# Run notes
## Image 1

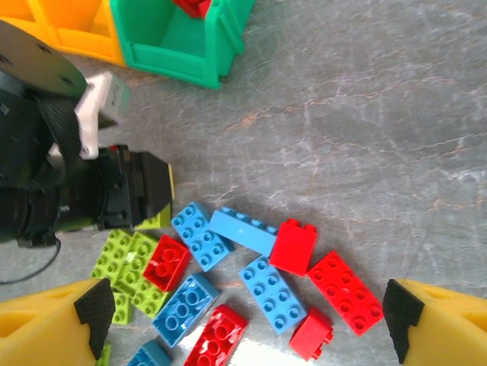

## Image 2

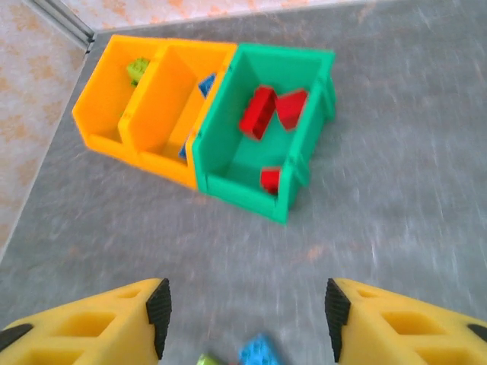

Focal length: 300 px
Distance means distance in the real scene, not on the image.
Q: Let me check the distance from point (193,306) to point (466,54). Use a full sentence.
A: Measured in 3D, the distance from point (193,306) to point (466,54) is 0.429 m.
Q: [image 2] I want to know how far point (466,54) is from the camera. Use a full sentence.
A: From the lens, point (466,54) is about 0.328 m away.
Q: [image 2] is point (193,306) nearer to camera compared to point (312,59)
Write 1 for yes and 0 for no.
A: 0
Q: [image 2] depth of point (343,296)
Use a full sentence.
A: The z-distance from the camera to point (343,296) is 0.078 m.
